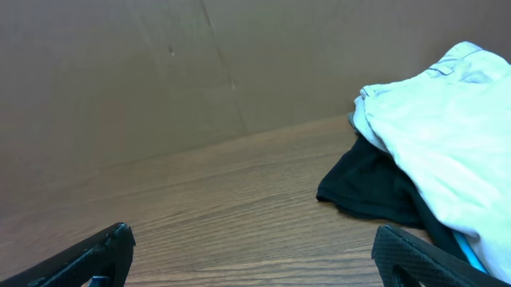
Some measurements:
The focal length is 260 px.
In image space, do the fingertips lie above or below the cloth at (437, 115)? below
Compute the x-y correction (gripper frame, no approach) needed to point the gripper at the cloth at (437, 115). right: 251 millimeters and down: 41 millimeters
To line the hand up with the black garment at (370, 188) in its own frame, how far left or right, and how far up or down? right: 149 millimeters and down: 121 millimeters
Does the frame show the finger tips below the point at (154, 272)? no
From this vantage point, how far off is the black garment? approximately 333 millimeters
